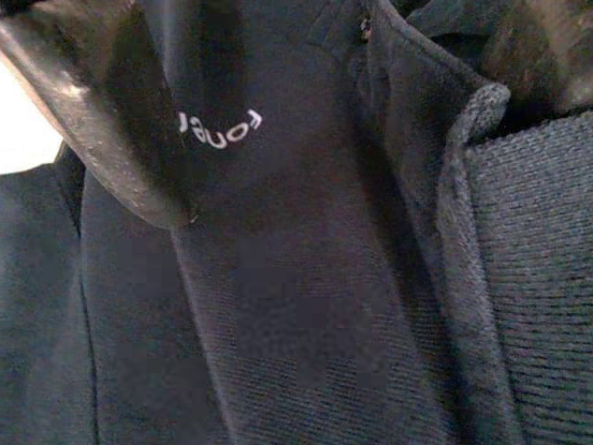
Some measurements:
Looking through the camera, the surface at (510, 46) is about 64 millimetres away.
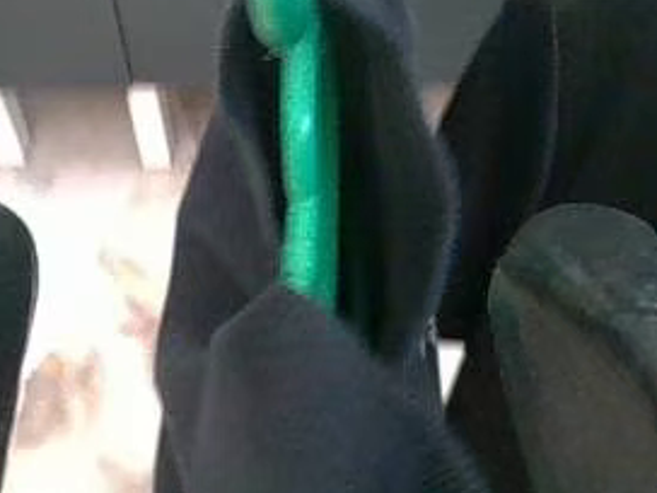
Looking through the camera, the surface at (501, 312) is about 98 millimetres away.
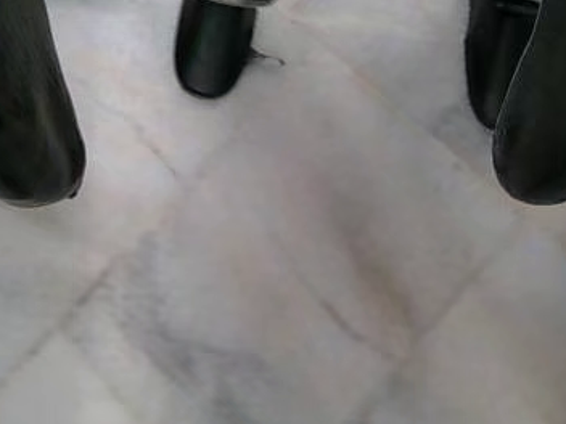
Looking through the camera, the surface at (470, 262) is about 639 millimetres away.
